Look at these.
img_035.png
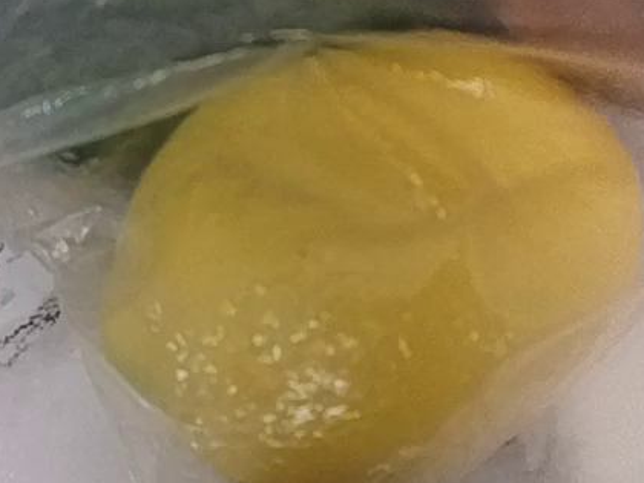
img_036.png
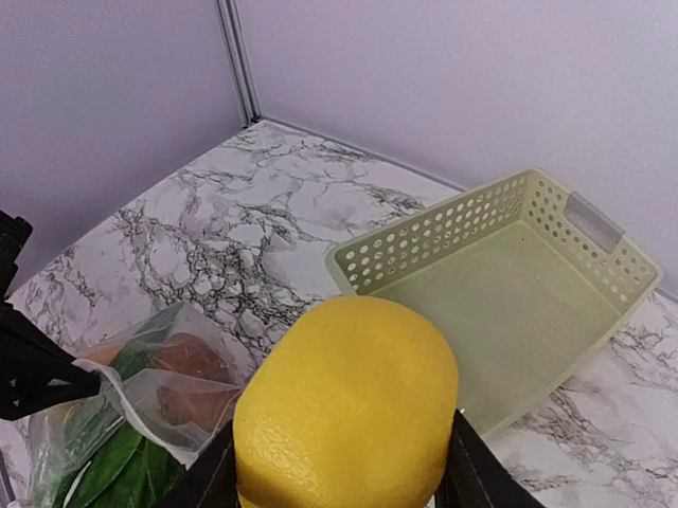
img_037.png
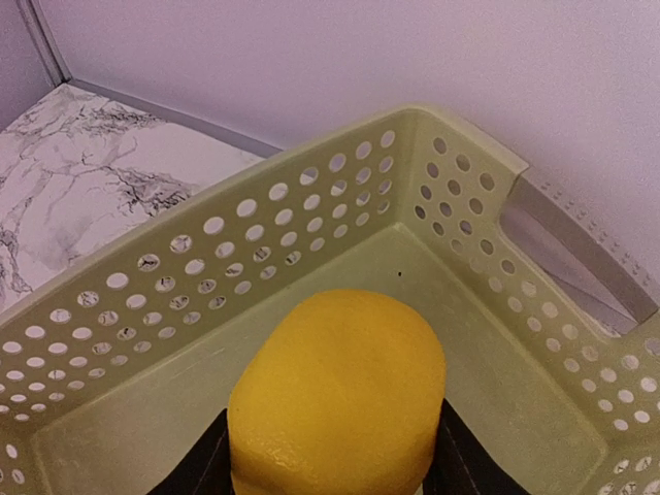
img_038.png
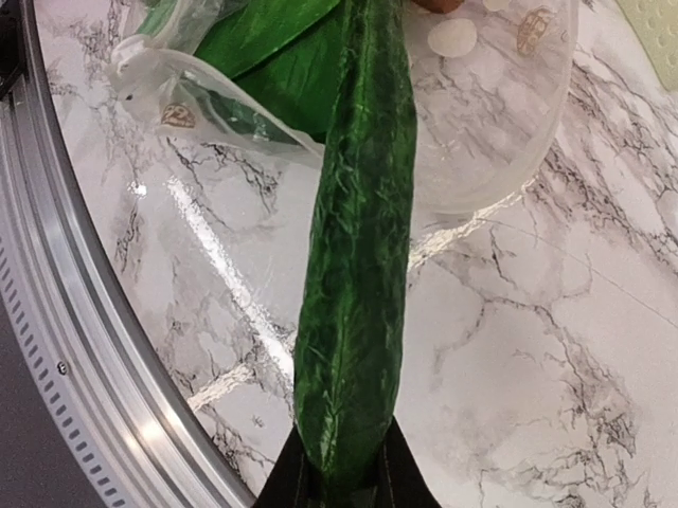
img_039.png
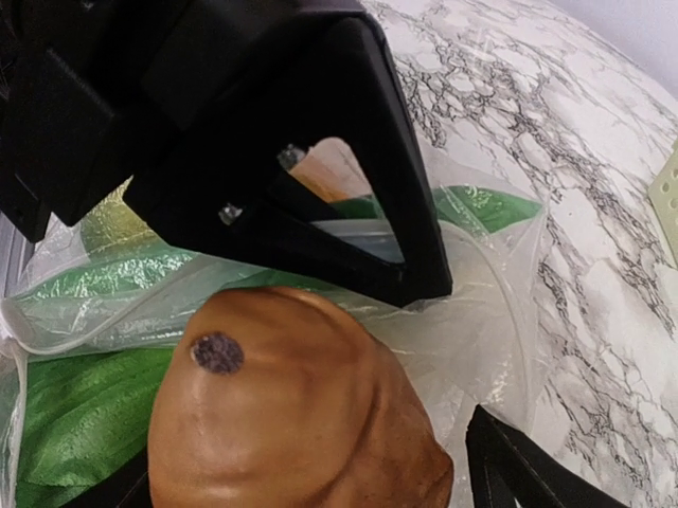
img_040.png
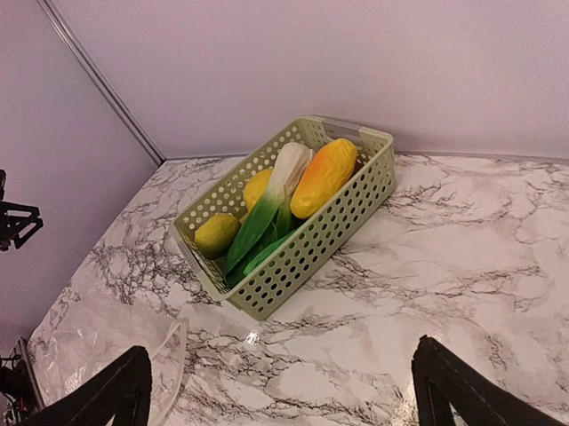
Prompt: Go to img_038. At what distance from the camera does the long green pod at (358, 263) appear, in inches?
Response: About 3.1 inches.

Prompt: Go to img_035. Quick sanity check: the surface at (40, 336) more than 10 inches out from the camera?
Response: Nope

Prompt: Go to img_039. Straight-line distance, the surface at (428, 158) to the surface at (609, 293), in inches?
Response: I get 5.7 inches.

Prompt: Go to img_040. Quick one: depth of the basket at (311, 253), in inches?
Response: Approximately 14.1 inches.

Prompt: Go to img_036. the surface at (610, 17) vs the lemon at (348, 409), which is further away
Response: That's the surface at (610, 17).

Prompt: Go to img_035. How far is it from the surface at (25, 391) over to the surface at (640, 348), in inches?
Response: About 5.7 inches, straight-line.

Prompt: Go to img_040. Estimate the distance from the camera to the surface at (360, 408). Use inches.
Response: Estimated at 9.6 inches.

